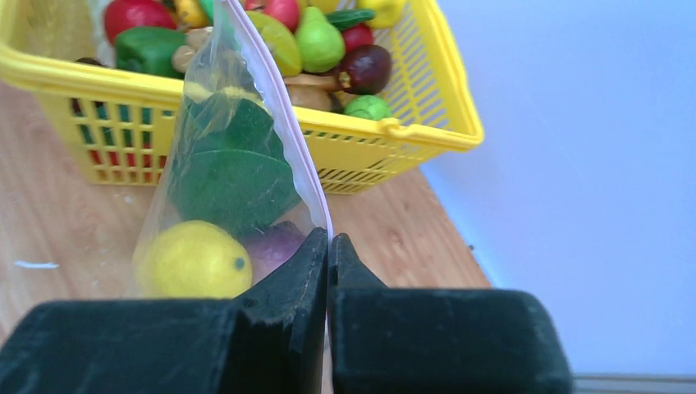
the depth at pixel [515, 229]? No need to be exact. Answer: 646 mm
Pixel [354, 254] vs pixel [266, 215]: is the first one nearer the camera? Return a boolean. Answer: True
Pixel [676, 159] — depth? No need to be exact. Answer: 454 mm
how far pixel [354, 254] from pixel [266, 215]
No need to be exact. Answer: 110 mm
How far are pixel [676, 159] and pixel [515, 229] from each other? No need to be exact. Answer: 251 mm
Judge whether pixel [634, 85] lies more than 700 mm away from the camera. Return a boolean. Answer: False
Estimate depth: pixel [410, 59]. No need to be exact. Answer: 518 mm
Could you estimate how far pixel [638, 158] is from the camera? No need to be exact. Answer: 480 mm
